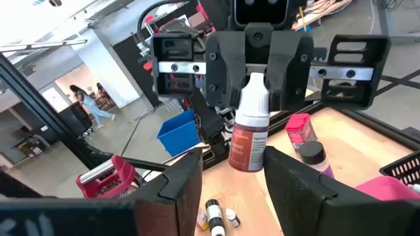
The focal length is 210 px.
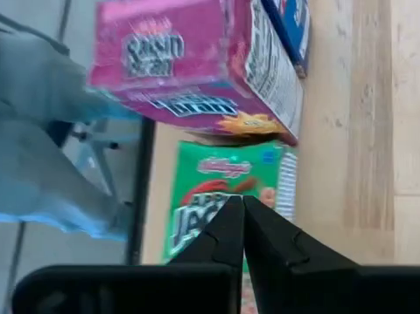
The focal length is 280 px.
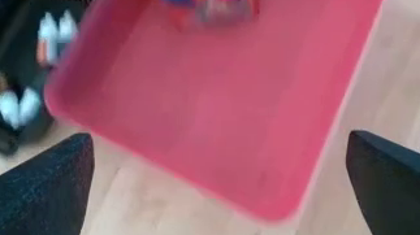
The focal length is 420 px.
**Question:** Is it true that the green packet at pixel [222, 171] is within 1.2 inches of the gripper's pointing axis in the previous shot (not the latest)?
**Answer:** yes

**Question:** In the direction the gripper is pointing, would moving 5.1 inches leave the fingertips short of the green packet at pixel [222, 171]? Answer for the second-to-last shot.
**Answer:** no

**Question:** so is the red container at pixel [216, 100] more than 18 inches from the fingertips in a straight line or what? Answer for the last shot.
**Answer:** no

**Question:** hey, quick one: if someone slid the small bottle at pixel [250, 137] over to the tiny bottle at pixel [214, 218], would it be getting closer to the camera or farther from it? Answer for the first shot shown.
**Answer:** farther

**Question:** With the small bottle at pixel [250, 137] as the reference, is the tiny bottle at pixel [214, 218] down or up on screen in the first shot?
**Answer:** down

